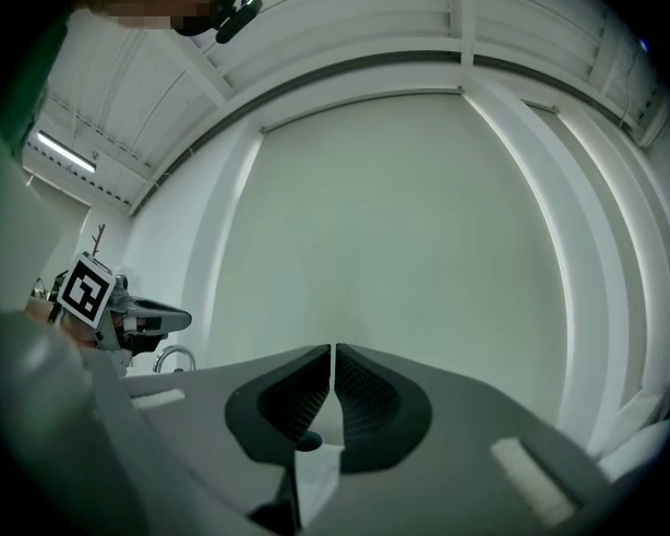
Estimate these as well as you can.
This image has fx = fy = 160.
> Camera-to-spot at pixel (423, 213) range?
A. 50 centimetres B. 108 centimetres
A
> The spot at pixel (455, 245) is how far from the camera?
A. 93 centimetres B. 44 centimetres
B
> Any idea how far the spot at pixel (418, 300) is from the spot at pixel (301, 262)?
A. 26 centimetres B. 16 centimetres C. 41 centimetres
C
> distance camera the spot at pixel (418, 300)
A. 93 centimetres B. 43 centimetres
B
> With the spot at pixel (301, 262) as zero, what's the depth of the spot at pixel (296, 118)?
A. 26 centimetres B. 49 centimetres
B
